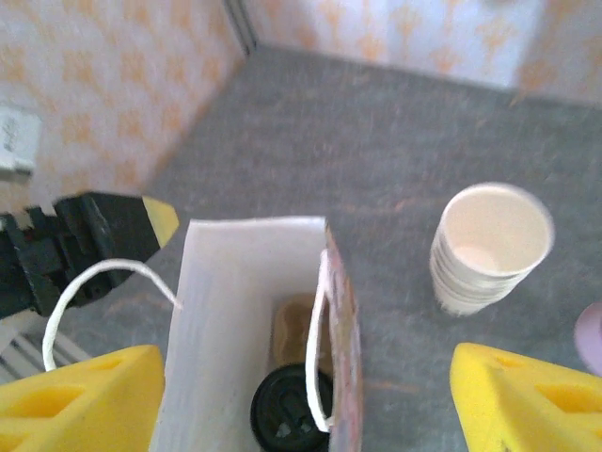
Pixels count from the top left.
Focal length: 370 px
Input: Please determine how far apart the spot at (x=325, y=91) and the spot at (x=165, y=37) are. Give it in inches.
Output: 12.2
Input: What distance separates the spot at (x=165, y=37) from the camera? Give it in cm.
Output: 66.2
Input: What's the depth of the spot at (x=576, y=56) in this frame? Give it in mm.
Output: 527
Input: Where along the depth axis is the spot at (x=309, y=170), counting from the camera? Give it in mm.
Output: 636
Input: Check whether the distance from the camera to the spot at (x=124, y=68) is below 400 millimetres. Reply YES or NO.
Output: NO.
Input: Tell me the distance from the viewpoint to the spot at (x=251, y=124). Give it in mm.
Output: 718
